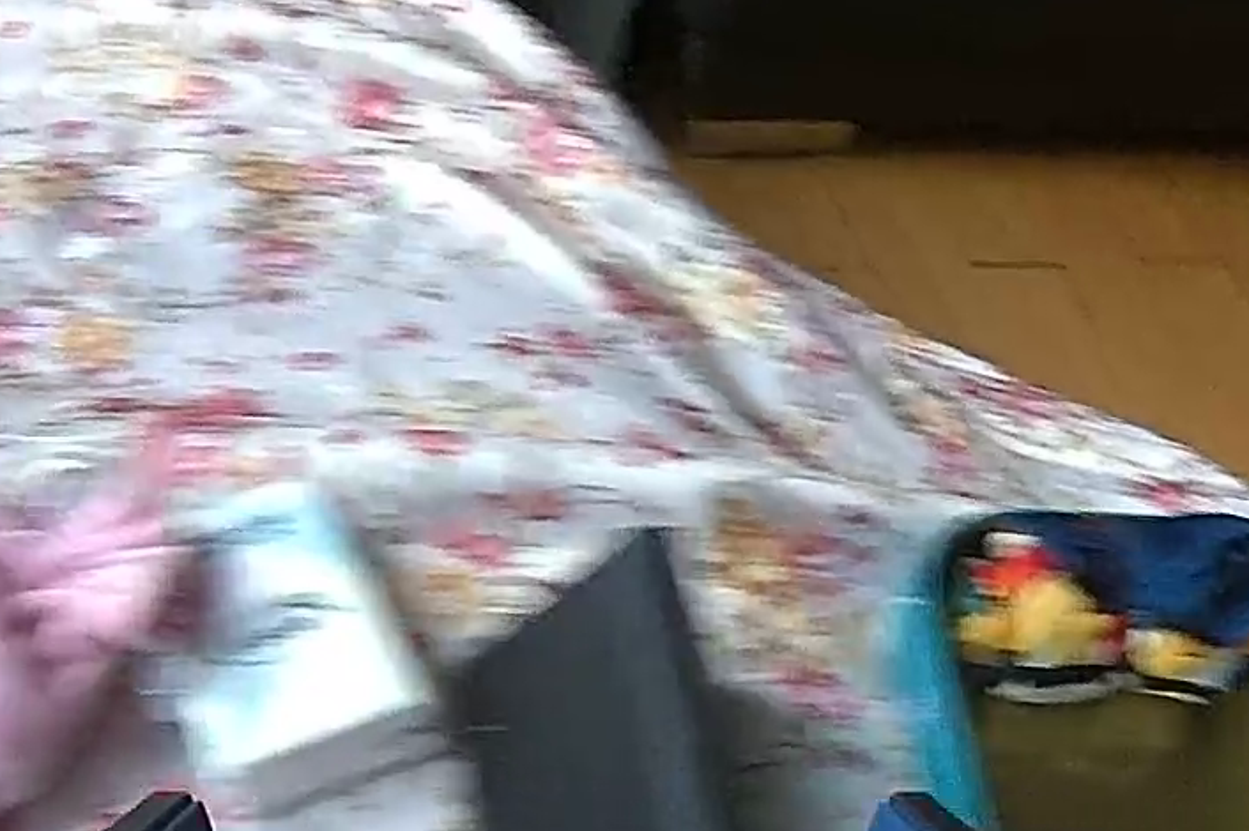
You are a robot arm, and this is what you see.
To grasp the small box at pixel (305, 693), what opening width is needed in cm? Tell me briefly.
The small box at pixel (305, 693) is roughly 5.4 cm across.

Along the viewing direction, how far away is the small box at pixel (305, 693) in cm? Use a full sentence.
From where the picture was taken, the small box at pixel (305, 693) is about 28.8 cm away.

